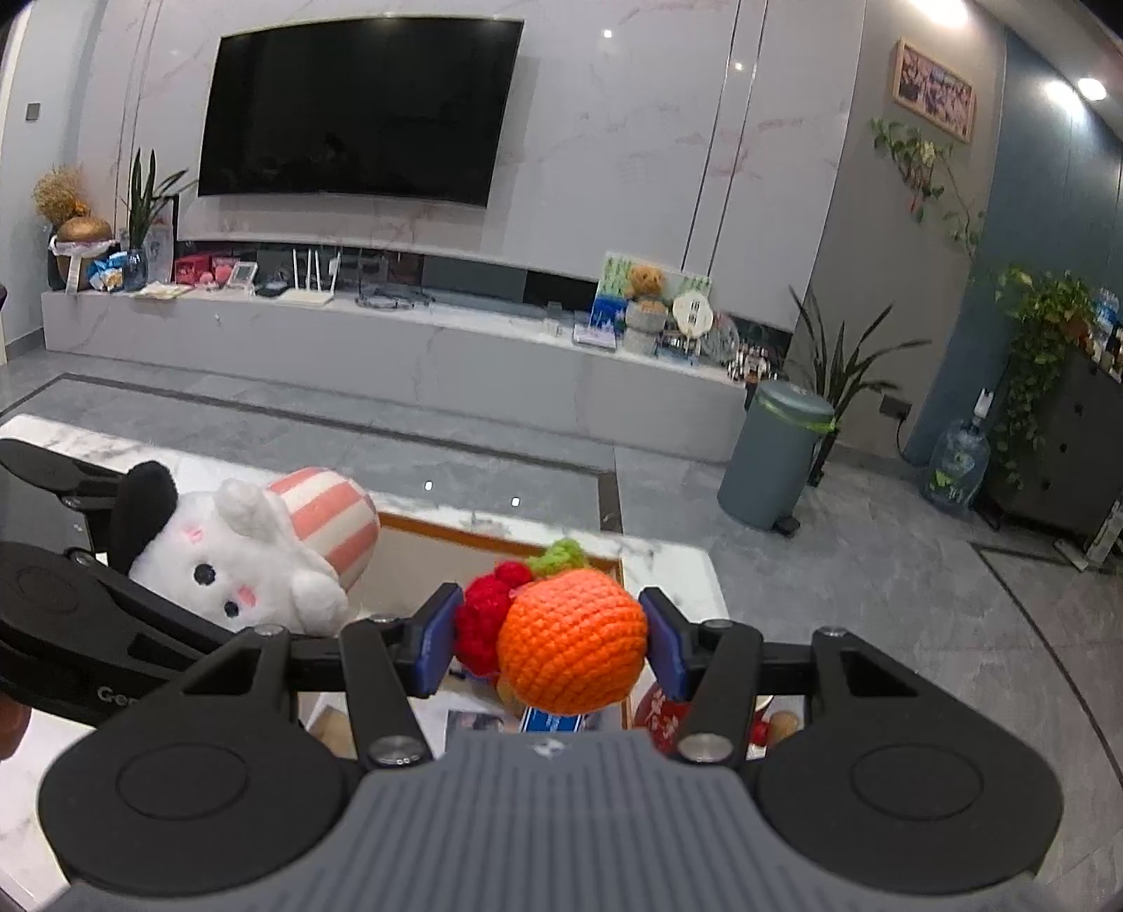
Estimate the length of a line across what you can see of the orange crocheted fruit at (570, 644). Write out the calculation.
Actual size ≈ 3.3 cm
Edges: (500, 669), (645, 618)
Size in pixels = sqrt((645 - 500)^2 + (669 - 618)^2) = 154 px
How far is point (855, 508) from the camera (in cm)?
170.8
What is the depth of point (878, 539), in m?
1.54
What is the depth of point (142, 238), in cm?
151.4
